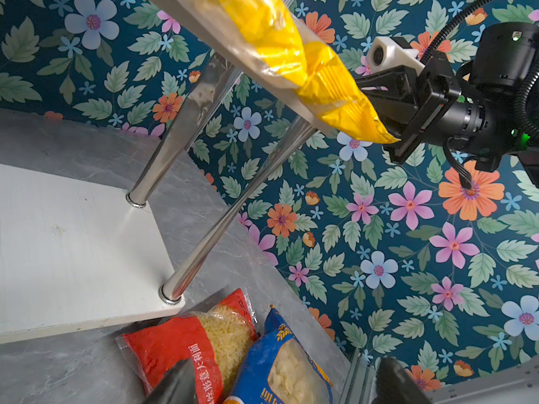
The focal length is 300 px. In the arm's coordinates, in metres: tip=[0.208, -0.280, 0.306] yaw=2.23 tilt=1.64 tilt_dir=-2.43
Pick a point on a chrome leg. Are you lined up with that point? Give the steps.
Chrome leg: at (298, 133)
Going straight down, the gripper lands: below the image
Gap right in the image: about -0.015 m
Gap up in the image: about 0.223 m
Image right, in the arm's axes = (cos(yaw), sin(yaw)) = (cos(2.23), sin(2.23)) = (-0.612, 0.790)
Image up, in the arm's axes = (-sin(yaw), cos(yaw)) = (-0.790, -0.612)
Move = gap right * image right + gap up * image up = -0.015 * (-0.612, 0.790) + 0.223 * (-0.790, -0.612) = (-0.167, -0.148) m
Target = tip + move = (0.208, -0.280) + (-0.167, -0.148) = (0.041, -0.428) m
Distance to move = sqrt((-0.167)^2 + (-0.148)^2) = 0.223 m
Lined up (within 0.02 m)? 0.223 >= 0.02, so no
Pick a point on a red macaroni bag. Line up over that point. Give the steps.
Red macaroni bag: at (210, 338)
Going straight down, the gripper lands: below the image
Gap right in the image: about 0.065 m
Gap up in the image: about 0.243 m
Image right, in the arm's axes = (cos(yaw), sin(yaw)) = (cos(2.23), sin(2.23)) = (-0.612, 0.790)
Image up, in the arm's axes = (-sin(yaw), cos(yaw)) = (-0.790, -0.612)
Move = gap right * image right + gap up * image up = 0.065 * (-0.612, 0.790) + 0.243 * (-0.790, -0.612) = (-0.232, -0.097) m
Target = tip + move = (0.208, -0.280) + (-0.232, -0.097) = (-0.024, -0.377) m
Distance to move = sqrt((-0.232)^2 + (-0.097)^2) = 0.251 m
Lined up before the move (within 0.02 m)? 0.251 >= 0.02, so no
